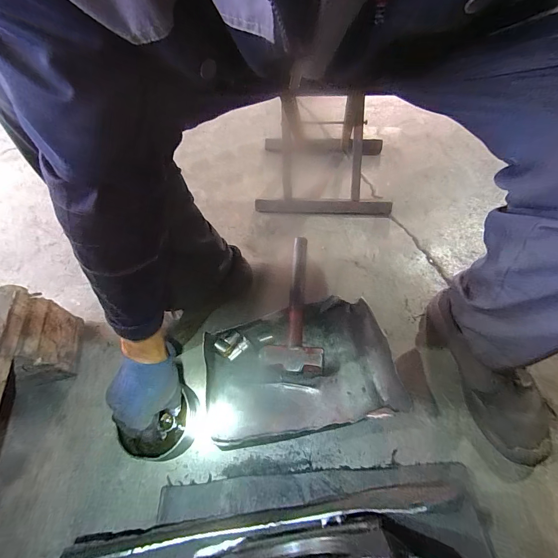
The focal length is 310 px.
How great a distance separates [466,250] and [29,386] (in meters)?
0.904

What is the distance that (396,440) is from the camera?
518mm

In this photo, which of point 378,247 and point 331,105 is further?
point 331,105

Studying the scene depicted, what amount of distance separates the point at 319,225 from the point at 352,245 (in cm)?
9.1

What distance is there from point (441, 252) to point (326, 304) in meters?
0.296

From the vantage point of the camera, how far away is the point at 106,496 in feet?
1.668

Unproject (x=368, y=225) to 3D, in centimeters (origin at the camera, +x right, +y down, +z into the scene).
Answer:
(20.7, -12.9, 71.9)

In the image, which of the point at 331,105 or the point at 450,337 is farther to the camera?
the point at 331,105

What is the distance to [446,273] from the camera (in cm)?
65.0

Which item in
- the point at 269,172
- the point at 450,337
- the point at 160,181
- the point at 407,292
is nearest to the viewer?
the point at 160,181

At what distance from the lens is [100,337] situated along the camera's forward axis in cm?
63.9

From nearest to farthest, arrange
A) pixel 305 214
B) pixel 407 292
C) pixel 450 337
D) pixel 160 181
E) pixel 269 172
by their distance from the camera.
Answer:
1. pixel 160 181
2. pixel 450 337
3. pixel 407 292
4. pixel 305 214
5. pixel 269 172

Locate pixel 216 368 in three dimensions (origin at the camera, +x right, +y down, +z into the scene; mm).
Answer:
(-112, 156, 572)

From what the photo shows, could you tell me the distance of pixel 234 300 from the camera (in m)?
0.642

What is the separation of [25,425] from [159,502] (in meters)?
0.283

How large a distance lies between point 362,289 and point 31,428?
656 mm

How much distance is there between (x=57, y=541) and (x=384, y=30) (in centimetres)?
72.3

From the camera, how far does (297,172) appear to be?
2.871ft

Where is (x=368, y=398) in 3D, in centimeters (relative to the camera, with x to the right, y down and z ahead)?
(14.8, 19.3, 53.7)

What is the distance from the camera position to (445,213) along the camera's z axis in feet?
2.385

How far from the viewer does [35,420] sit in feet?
1.871

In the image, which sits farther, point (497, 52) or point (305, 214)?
point (305, 214)

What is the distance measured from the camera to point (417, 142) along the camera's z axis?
0.858 metres
